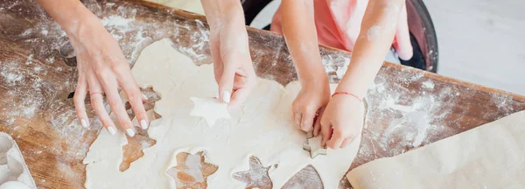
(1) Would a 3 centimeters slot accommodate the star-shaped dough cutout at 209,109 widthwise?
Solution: No
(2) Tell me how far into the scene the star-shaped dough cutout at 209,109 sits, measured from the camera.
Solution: 39.5 inches
